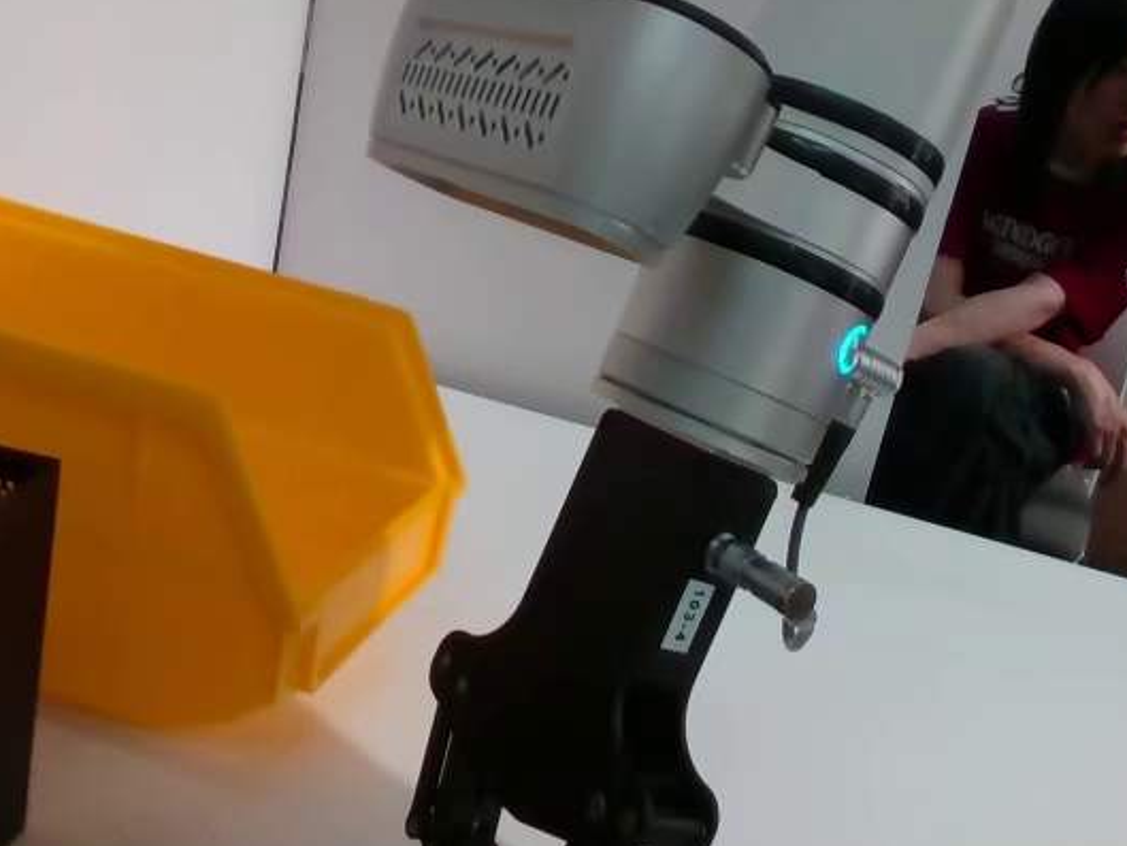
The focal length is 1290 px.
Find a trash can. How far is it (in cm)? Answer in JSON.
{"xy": [197, 461], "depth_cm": 36.7}
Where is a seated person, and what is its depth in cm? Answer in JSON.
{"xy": [1047, 246], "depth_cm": 175.6}
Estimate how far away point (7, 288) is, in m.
0.517
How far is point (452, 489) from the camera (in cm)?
49.0
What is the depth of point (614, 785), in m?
0.283
